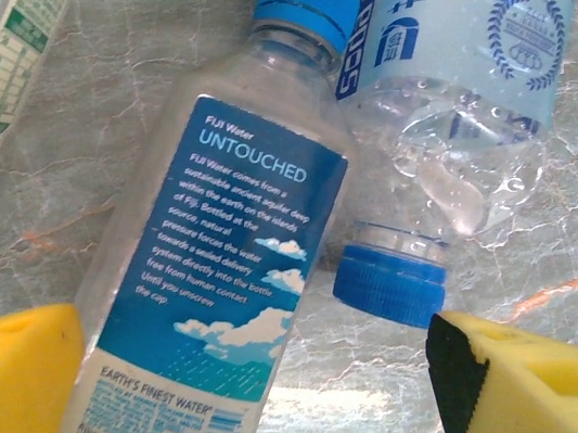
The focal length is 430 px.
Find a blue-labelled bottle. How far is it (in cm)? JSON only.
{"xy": [451, 67], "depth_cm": 11.0}
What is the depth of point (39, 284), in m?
0.136
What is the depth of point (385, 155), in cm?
11.9
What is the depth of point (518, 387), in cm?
6.3
